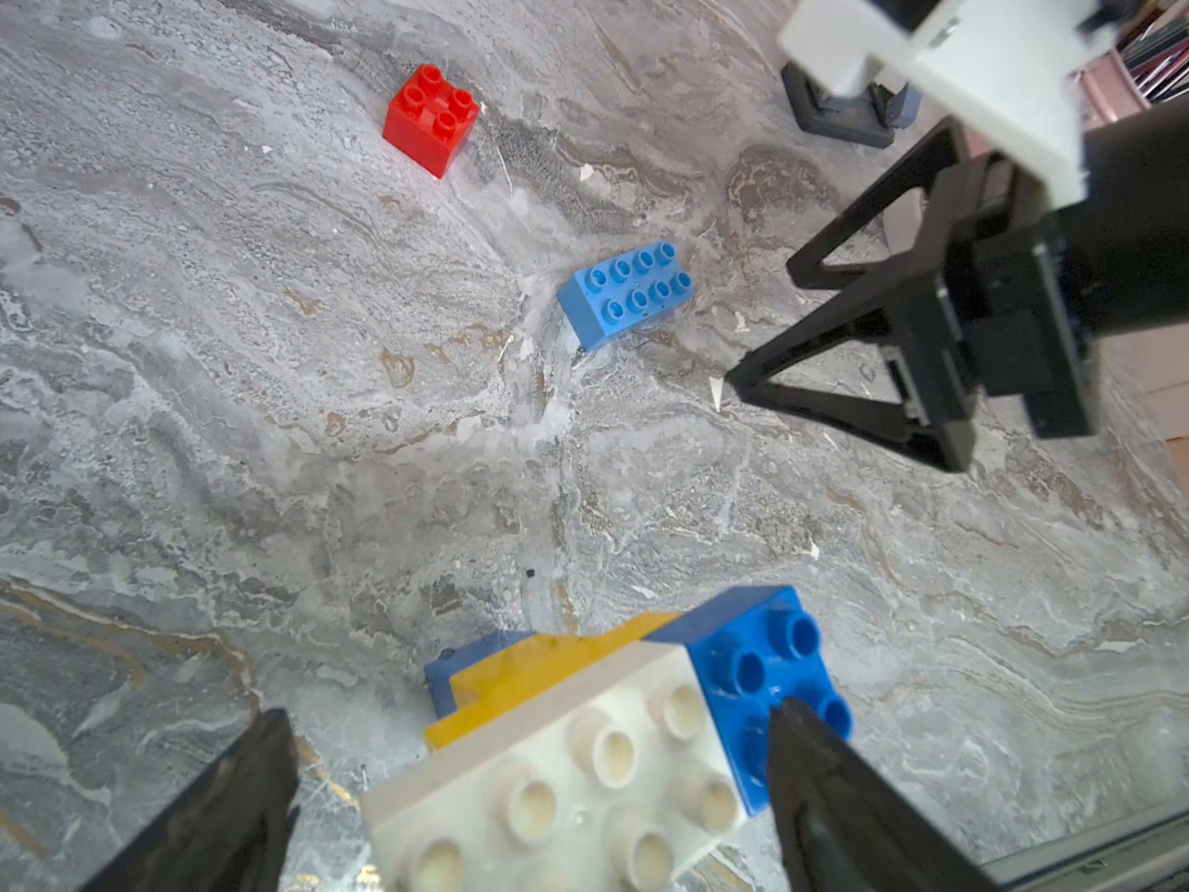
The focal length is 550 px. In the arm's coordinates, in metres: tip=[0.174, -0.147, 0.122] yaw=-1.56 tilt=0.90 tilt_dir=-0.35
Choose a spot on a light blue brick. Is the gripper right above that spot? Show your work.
Light blue brick: pixel (631, 287)
Where the gripper would land: (402, 678)
Offset right in the image: about 0.092 m
Offset up in the image: about 0.157 m
Image right, in the arm's axes = (cos(yaw), sin(yaw)) = (cos(-1.56), sin(-1.56)) = (0.011, -1.000)
Image up, in the arm's axes = (-sin(yaw), cos(yaw)) = (1.000, 0.011)
Move = offset right * image right + offset up * image up = 0.092 * (0.011, -1.000) + 0.157 * (1.000, 0.011) = (0.158, -0.090) m
New position = tip + move = (0.174, -0.147) + (0.158, -0.090) = (0.332, -0.237) m
Distance to move = sqrt(0.158^2 + (-0.090)^2) = 0.182 m
Lined up (within 0.02 m)? 0.182 >= 0.02, so no
